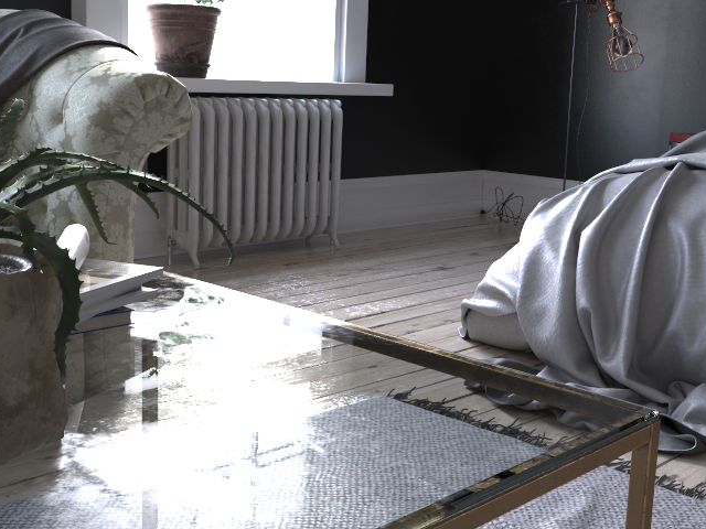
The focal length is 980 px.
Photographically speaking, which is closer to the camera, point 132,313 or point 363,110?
point 132,313

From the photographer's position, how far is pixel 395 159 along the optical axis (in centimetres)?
626

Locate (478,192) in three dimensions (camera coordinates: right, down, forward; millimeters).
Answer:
(887, -512, 6904)

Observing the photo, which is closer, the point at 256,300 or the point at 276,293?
the point at 256,300

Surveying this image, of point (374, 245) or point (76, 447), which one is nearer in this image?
point (76, 447)

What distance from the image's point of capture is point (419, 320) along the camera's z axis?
392 cm

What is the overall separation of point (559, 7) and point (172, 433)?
229 inches

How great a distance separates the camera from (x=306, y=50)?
5.86 metres

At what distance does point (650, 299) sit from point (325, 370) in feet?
6.43

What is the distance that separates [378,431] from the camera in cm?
109

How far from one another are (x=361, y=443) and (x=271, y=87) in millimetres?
4160

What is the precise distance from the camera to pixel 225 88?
4.83m

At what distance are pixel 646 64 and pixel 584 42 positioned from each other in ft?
1.56

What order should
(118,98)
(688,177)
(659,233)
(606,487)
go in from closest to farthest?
(606,487), (118,98), (659,233), (688,177)

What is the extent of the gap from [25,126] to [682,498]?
2.21 m

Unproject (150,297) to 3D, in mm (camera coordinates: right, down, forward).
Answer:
(-314, 50, 1523)

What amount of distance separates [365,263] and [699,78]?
239 cm

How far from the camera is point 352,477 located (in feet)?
3.17

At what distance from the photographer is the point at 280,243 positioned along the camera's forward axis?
5543 mm

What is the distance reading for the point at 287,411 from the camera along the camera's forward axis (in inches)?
45.1

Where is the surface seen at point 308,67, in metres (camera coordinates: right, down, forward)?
(-0.27, -1.19, 5.86)

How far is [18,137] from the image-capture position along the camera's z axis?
3.13m

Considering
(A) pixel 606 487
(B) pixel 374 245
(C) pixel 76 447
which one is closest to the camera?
(C) pixel 76 447
